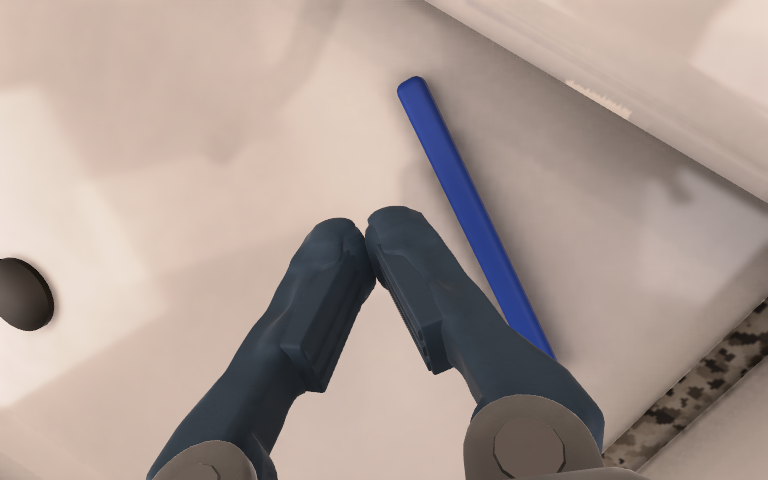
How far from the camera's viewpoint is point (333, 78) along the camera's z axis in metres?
0.162

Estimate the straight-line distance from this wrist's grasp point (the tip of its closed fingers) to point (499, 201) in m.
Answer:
0.061

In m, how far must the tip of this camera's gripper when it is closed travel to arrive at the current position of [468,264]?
0.060

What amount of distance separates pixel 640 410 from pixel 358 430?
0.118 m

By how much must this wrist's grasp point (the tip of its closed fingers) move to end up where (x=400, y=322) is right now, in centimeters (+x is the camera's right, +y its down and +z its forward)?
(1.0, 3.3, 6.2)

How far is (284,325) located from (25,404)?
0.260 m

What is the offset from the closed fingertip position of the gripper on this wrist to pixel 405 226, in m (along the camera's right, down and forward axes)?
(0.009, -0.004, -0.017)

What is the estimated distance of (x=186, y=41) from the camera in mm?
171

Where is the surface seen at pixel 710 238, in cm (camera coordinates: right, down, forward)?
(10.8, -0.1, 14.8)

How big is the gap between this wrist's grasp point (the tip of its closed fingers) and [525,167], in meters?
0.067

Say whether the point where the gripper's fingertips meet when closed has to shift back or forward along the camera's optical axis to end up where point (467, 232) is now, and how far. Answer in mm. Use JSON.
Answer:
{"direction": "forward", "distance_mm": 34}

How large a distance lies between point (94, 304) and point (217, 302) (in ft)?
0.231

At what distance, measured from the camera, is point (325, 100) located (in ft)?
0.541

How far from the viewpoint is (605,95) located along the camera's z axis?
11.7 cm

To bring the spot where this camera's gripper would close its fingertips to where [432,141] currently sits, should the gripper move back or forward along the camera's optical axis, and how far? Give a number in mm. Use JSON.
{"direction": "forward", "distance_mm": 27}

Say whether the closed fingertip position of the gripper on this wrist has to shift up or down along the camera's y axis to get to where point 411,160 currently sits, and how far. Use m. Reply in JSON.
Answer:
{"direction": "up", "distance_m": 0.030}

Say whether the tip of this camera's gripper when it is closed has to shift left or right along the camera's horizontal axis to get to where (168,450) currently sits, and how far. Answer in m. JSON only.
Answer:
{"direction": "left", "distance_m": 0.033}

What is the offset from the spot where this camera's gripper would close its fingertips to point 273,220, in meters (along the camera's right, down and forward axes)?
(-0.042, -0.009, 0.062)

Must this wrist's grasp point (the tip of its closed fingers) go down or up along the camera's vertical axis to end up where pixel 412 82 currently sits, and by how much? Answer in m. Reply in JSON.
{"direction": "up", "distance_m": 0.053}

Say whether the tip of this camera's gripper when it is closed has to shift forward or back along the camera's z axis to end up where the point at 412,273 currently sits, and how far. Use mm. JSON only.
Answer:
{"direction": "back", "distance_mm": 27}
